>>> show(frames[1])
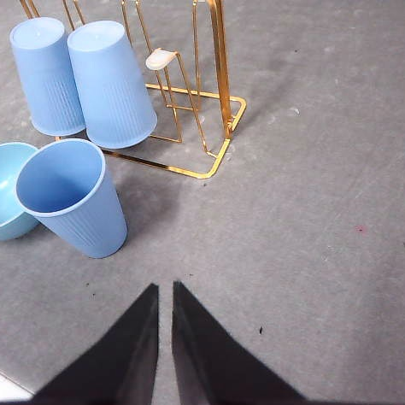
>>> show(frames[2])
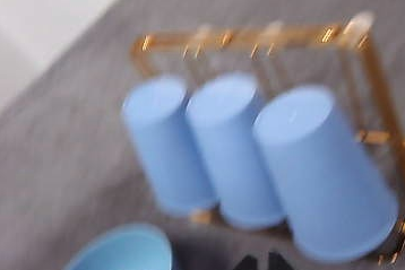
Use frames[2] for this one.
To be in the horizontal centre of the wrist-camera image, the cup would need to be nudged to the left.
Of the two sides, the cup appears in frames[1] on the left.
